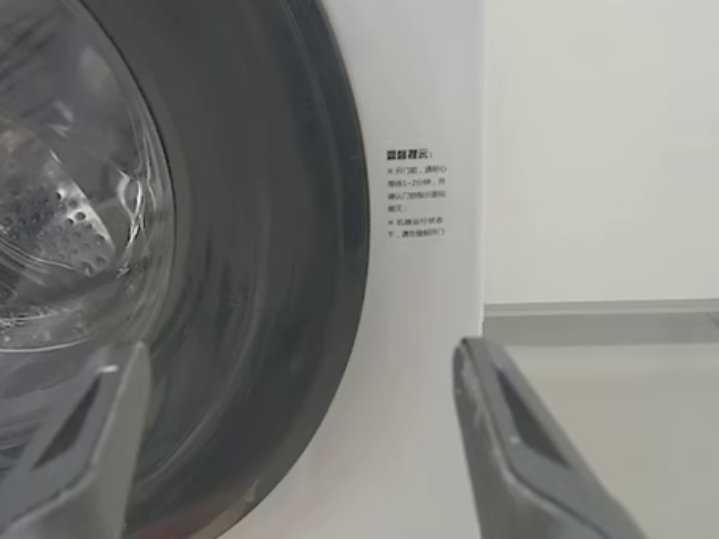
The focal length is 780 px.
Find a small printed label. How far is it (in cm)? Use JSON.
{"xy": [413, 170], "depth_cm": 38.9}
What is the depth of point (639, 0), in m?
0.861
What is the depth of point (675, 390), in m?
1.021
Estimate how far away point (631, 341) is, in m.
1.147
